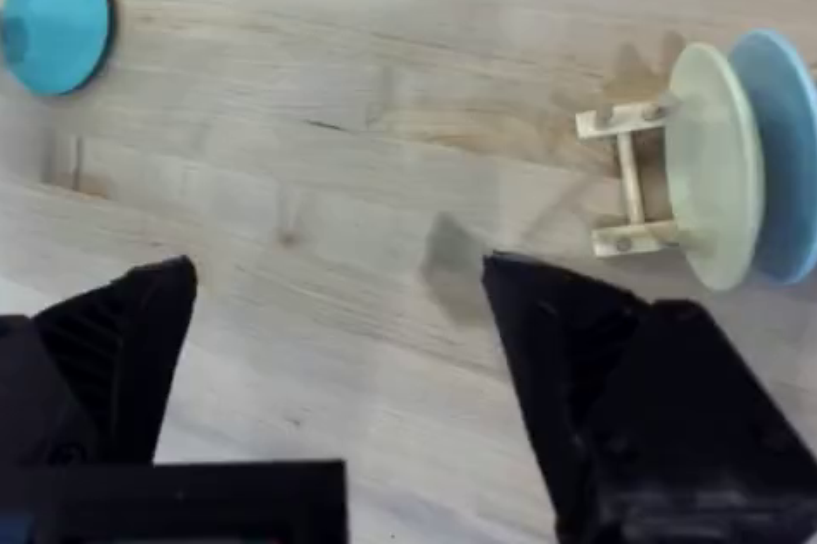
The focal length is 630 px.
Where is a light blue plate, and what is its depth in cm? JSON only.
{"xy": [793, 148], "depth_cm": 24.7}
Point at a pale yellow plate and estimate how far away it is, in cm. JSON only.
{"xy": [709, 166], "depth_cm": 29.0}
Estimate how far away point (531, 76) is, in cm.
38.3
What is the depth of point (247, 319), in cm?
46.2
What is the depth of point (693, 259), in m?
0.318
